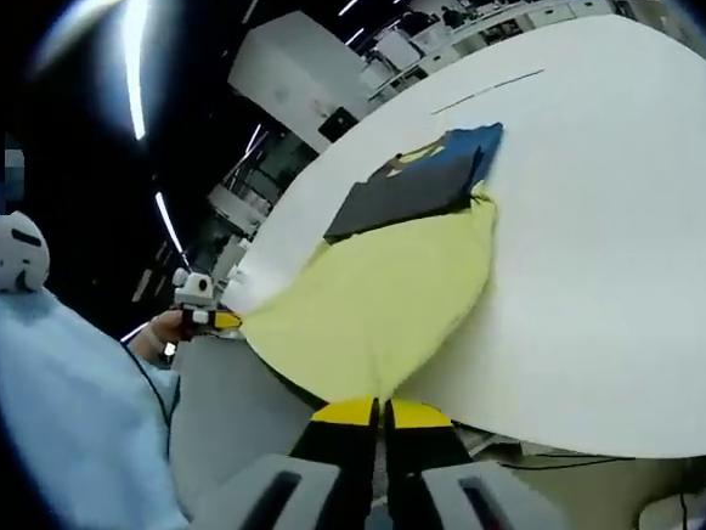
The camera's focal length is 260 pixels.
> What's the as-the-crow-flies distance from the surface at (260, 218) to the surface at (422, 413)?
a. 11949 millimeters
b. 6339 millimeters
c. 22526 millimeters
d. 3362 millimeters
b
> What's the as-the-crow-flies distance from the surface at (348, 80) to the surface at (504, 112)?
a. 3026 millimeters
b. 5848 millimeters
a
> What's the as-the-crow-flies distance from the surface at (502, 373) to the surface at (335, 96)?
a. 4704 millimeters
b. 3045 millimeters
b
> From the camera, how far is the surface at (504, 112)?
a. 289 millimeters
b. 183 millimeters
a
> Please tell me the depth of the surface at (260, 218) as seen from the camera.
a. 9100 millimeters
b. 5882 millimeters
b
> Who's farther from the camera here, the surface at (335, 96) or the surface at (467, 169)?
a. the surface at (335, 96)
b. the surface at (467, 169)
a
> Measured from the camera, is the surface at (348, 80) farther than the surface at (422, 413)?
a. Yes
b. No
a
